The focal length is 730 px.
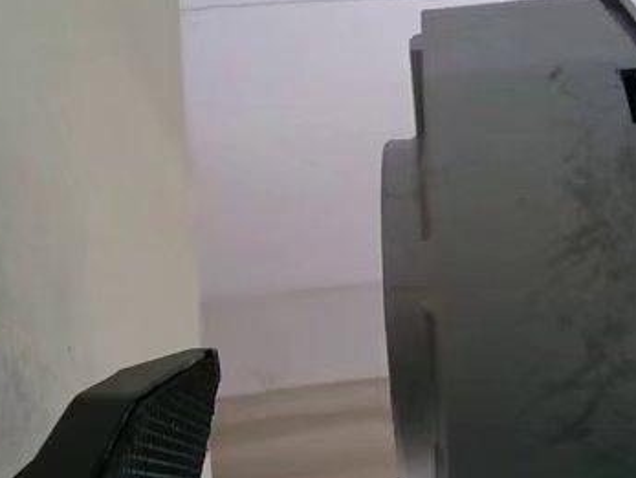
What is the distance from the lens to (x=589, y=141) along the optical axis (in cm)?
8.0

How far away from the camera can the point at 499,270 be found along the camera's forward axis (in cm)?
7.5

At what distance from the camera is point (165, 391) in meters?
0.08

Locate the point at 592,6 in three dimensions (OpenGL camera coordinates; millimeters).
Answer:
(38, 32, -98)

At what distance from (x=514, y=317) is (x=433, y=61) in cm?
3.7

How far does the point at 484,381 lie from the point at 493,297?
12 mm

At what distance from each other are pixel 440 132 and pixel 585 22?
0.03 meters

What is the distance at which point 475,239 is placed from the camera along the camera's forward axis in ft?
0.25

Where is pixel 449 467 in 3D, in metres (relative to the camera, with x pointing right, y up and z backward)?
(0.015, -0.027, -0.081)

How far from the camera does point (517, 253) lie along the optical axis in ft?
0.25

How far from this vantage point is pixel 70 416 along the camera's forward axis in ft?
0.25

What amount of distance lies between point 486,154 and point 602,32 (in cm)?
2.8

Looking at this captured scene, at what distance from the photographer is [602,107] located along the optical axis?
0.08 m

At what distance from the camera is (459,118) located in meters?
0.09

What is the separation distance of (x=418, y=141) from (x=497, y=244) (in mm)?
16

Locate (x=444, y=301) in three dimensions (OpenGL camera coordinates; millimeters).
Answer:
(14, -7, -78)

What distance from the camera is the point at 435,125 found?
85mm
